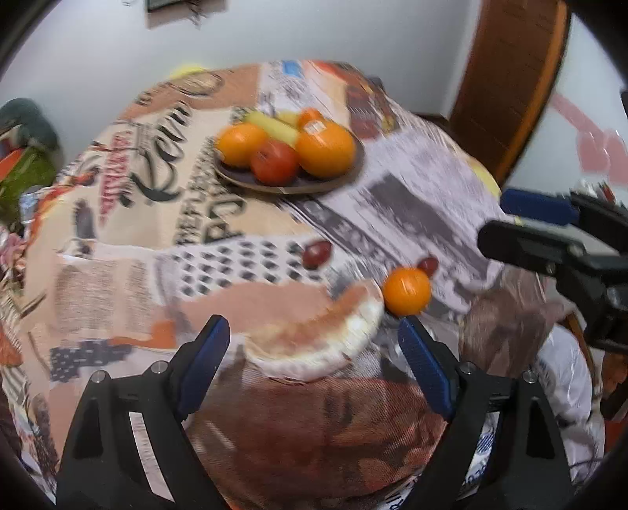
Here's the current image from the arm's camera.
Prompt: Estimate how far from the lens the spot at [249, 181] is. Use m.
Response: About 0.23 meters from the camera.

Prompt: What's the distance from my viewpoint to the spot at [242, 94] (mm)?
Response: It's about 418 millimeters away.

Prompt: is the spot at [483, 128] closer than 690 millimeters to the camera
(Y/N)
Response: N

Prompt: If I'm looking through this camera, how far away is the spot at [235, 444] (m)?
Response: That's 0.10 meters.

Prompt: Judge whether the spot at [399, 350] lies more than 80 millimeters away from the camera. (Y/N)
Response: Y

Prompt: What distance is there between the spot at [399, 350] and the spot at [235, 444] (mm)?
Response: About 121 millimeters apart.

